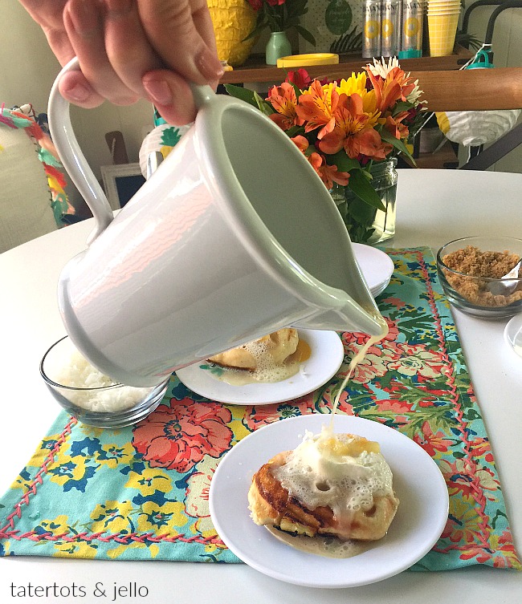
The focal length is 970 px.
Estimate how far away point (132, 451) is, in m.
0.792
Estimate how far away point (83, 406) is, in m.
0.802
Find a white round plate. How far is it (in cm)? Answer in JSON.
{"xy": [311, 566], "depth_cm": 68.0}
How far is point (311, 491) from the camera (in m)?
0.720
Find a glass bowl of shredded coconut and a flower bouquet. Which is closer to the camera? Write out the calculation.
Glass bowl of shredded coconut: pixel (95, 389), depth ≈ 79.1 cm
Flower bouquet: pixel (348, 130), depth ≈ 100.3 cm
Depths: 79.1 < 100.3
Answer: glass bowl of shredded coconut
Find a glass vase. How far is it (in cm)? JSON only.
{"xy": [366, 213], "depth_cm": 108.0}
